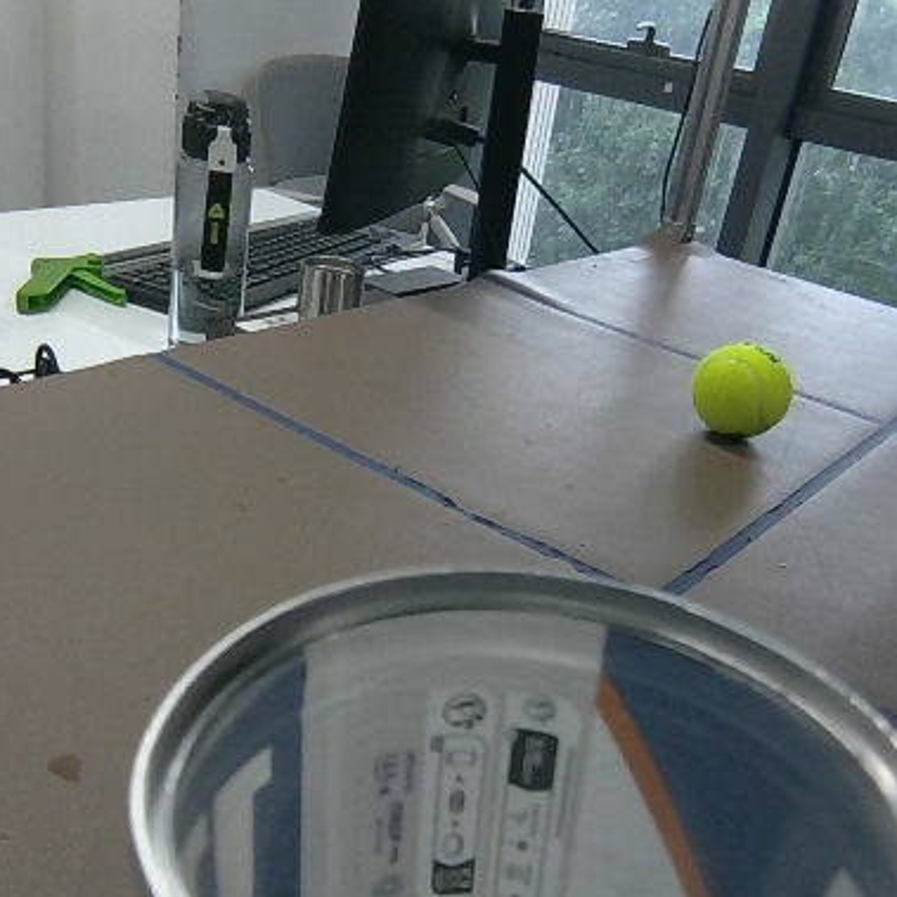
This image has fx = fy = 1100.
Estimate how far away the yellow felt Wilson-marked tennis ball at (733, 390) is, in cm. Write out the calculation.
Physical size ~ 6.4 cm
Edges: (694, 390), (791, 390)
Size in the image = 791 - 694 = 97 px
Distance from the camera = focal length * physical size / size in the image = 1100 * 6.4 / 97 = 72.6 cm
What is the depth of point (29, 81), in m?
2.447
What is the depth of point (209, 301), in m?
1.003
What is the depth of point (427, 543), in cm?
58.1
